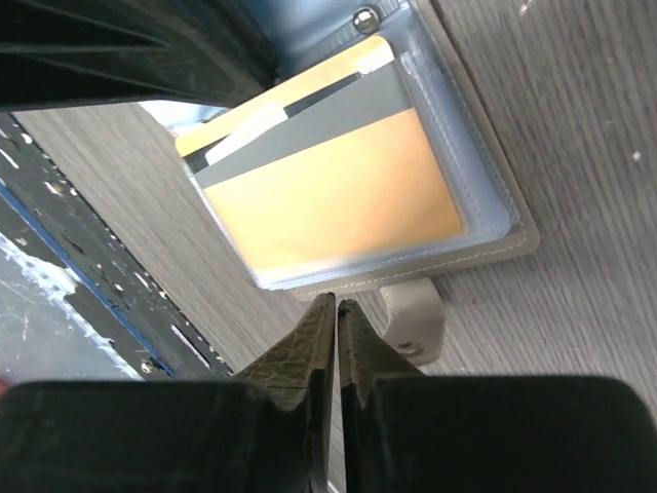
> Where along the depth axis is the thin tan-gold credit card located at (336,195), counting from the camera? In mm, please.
131 mm.
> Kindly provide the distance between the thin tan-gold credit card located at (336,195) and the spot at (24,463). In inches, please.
4.2 in.
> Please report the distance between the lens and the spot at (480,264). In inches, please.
5.7 in.
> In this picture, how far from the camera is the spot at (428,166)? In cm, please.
11.3 cm.
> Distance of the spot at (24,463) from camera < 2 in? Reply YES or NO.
YES.
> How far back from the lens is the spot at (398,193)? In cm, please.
12.1 cm.
